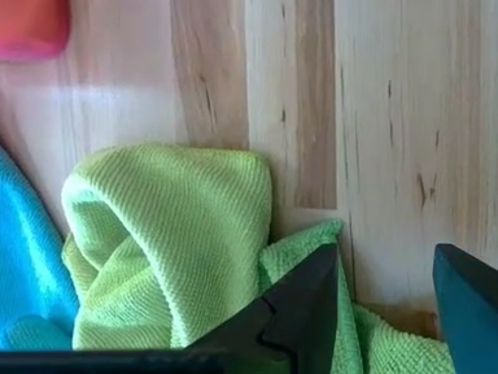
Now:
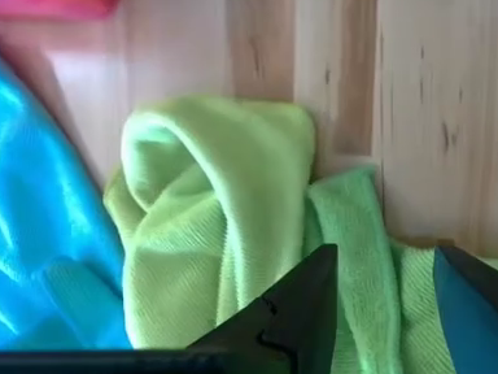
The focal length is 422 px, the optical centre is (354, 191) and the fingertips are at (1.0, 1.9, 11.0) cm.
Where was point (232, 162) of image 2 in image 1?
[172, 227]
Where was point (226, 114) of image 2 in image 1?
[165, 169]
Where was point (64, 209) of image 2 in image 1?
[30, 263]
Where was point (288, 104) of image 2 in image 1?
[241, 151]
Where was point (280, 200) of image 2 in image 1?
[229, 267]
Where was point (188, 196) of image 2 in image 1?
[136, 259]
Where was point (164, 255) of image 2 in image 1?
[109, 328]
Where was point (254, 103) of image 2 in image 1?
[201, 152]
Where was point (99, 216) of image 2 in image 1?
[62, 271]
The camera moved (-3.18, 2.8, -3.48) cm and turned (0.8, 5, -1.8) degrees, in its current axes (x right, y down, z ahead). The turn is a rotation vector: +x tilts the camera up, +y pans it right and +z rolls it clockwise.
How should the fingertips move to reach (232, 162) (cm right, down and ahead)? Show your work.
Same point in image 1: (172, 227)
Lens distortion: small
Corrected for the turn = (172, 227) rotated by (-0.8, -5, 1.8) degrees = (125, 228)
Shift in x = 125 - 232 = -107 px
Pixels from centre = 125 - 354 = -229 px
Depth = (focal length · move right - pixels from centre · move ahead) / shift = (422 · (-3.18) - (-229) · (-3.48)) / (-107) = (-1341.96 - 796.92) / (-107) = -2138.88 / (-107) = 20.0 cm
Right of the camera = (x - centre x) · depth / focal length = (232 - 354) · 20.0 / 422 = -5.8 cm
Down from the camera = (y - centre y) · depth / focal length = (162 - 191) · 20.0 / 422 = -1.4 cm
Offset = (right, down, depth) - fingertips = (-5.8, -1.4, 20.0) - (1.0, 1.9, 11.0) = (-6.8, -3.3, 9.0) cm
Would closing now pinch that exact spot? no
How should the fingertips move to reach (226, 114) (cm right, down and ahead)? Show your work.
Same point in image 1: (165, 169)
Lens distortion: small
Corrected for the turn = (165, 169) rotated by (-0.8, -5, 1.8) degrees = (120, 167)
Shift in x = 120 - 226 = -106 px
Pixels from centre = 120 - 354 = -234 px
Depth = (focal length · move right - pixels from centre · move ahead) / shift = (422 · (-3.18) - (-234) · (-3.48)) / (-106) = (-1341.96 - 814.32) / (-106) = -2156.28 / (-106) = 20.3 cm
Right of the camera = (x - centre x) · depth / focal length = (226 - 354) · 20.3 / 422 = -6.2 cm
Down from the camera = (y - centre y) · depth / focal length = (114 - 191) · 20.3 / 422 = -3.7 cm
Offset = (right, down, depth) - fingertips = (-6.2, -3.7, 20.3) - (1.0, 1.9, 11.0) = (-7.2, -5.6, 9.3) cm
Would closing now pinch that exact spot? no
